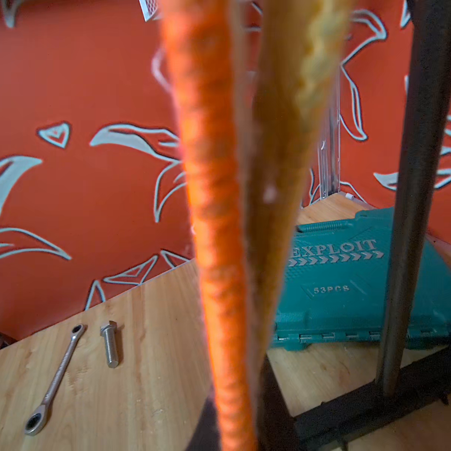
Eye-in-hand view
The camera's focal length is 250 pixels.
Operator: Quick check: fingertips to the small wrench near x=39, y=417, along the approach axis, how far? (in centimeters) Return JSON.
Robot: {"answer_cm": 10.5}
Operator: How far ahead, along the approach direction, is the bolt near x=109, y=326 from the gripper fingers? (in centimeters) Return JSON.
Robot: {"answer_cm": 20.4}
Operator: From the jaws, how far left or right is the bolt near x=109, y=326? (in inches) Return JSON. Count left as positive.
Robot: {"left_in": 7.9}
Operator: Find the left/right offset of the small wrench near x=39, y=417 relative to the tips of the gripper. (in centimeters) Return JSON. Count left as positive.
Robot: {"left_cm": 24.2}
